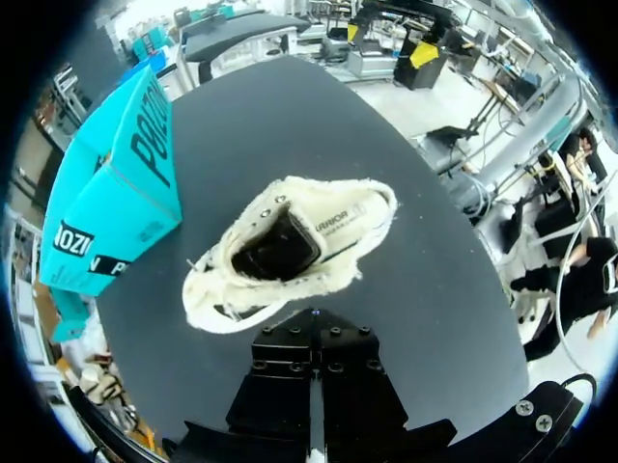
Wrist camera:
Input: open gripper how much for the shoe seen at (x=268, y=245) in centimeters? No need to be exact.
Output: 9
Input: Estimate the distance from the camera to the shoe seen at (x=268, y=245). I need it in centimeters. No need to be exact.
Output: 17
